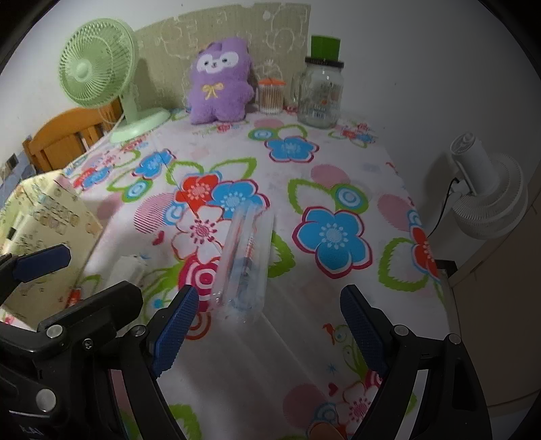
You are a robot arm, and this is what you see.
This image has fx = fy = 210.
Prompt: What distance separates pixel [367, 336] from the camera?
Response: about 3.0 in

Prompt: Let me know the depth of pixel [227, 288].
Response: about 6.4 in

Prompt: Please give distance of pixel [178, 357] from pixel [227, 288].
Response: about 2.8 in

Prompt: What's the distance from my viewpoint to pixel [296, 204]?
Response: about 8.8 in

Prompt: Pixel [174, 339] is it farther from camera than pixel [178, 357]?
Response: no

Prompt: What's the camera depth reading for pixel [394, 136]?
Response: about 18.1 in

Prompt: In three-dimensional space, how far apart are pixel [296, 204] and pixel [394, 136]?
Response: about 18.3 in

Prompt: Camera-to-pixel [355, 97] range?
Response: about 16.1 in

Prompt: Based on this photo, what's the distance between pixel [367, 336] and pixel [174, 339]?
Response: about 3.4 in

